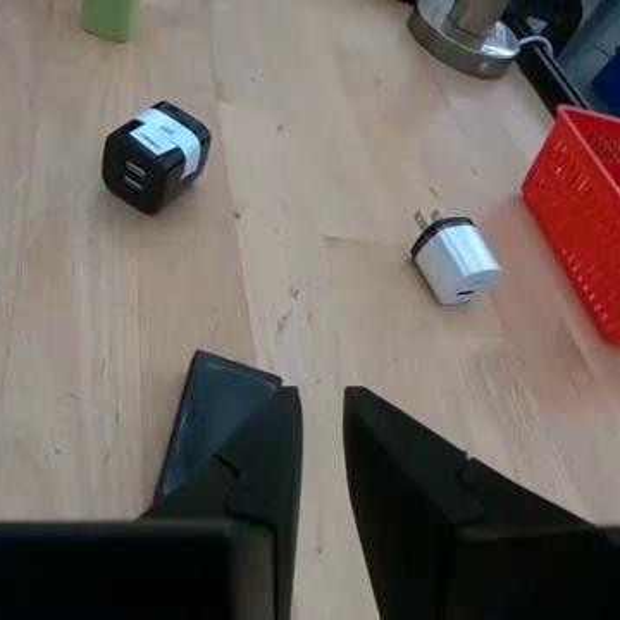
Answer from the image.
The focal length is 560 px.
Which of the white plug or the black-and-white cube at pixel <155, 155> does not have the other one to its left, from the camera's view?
the black-and-white cube

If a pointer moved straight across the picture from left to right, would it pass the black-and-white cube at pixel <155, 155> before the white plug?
yes

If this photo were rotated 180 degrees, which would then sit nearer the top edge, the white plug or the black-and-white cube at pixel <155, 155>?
the white plug

